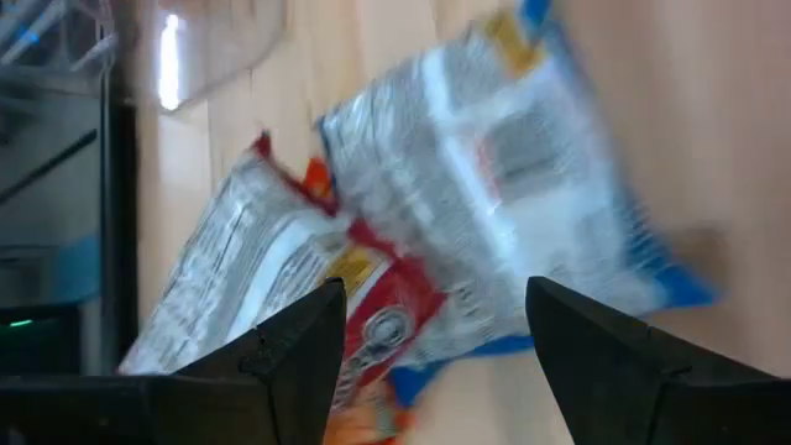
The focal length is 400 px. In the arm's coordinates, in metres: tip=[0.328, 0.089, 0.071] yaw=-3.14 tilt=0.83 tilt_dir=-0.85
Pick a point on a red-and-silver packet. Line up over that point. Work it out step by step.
Red-and-silver packet: at (297, 284)
Spot straight below the gripper: (490, 301)
Error right in the image ≈ -0.054 m
Error up in the image ≈ 0.005 m
Image right, in the arm's axes = (cos(yaw), sin(yaw)) = (cos(-3.14), sin(-3.14)) = (-1.000, -0.002)
Image up, in the arm's axes = (-sin(yaw), cos(yaw)) = (0.002, -1.000)
Move = error right × image right + error up × image up = -0.054 × (-1.000, -0.002) + 0.005 × (0.002, -1.000) = (0.054, -0.005) m
Target = tip + move = (0.328, 0.089) + (0.054, -0.005) = (0.382, 0.084) m
Length of the move = √(0.054² + (-0.005)²) = 0.054 m
Lined up before the move (within 0.02 m)? 0.054 ≥ 0.02, so no
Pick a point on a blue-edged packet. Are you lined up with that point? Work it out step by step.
Blue-edged packet: at (496, 173)
Spot straight below the gripper: (490, 301)
Error right in the image ≈ 0.009 m
Error up in the image ≈ 0.042 m
Image right, in the arm's axes = (cos(yaw), sin(yaw)) = (cos(-3.14), sin(-3.14)) = (-1.000, -0.002)
Image up, in the arm's axes = (-sin(yaw), cos(yaw)) = (0.002, -1.000)
Move = error right × image right + error up × image up = 0.009 × (-1.000, -0.002) + 0.042 × (0.002, -1.000) = (-0.009, -0.042) m
Target = tip + move = (0.328, 0.089) + (-0.009, -0.042) = (0.319, 0.047) m
Length of the move = √((-0.009)² + (-0.042)²) = 0.043 m
Lined up (within 0.02 m)? 0.043 ≥ 0.02, so no
